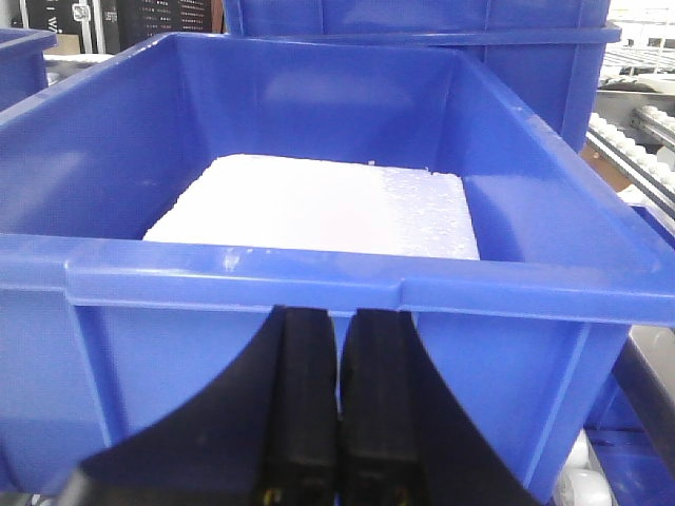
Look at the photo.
The blue crate near (317, 265) — depth? I need it in centimeters.
About 18.7 cm
The spot at pixel (328, 132) — depth? I need it in centimeters.
About 63.5 cm
The spot at pixel (520, 411) — depth? I need it in centimeters.
About 24.3 cm
The spot at pixel (182, 267) — depth? I need it in centimeters.
About 18.6 cm
The spot at pixel (484, 462) — depth? I need it in centimeters.
About 7.2 cm
The spot at pixel (361, 130) — depth? I need it in centimeters.
About 63.1 cm
Which sits closer to the camera, the spot at pixel (49, 199) or the spot at pixel (547, 459), in this frame?
The spot at pixel (547, 459)
